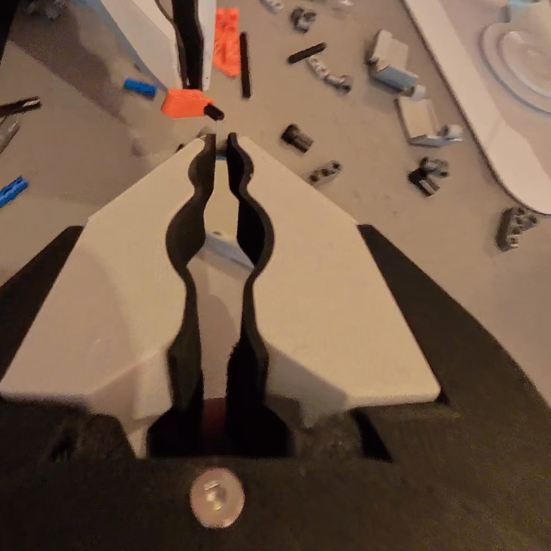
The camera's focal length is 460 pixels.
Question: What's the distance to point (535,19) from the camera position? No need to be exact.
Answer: Roughly 37 centimeters.

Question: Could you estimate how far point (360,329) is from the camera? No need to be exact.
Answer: Roughly 8 centimeters.

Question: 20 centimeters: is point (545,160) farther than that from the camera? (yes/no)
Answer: Yes.

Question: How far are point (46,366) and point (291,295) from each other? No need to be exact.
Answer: Roughly 4 centimeters.

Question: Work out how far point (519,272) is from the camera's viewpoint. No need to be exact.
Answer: Roughly 27 centimeters.

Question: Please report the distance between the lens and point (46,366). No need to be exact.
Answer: Roughly 7 centimeters.

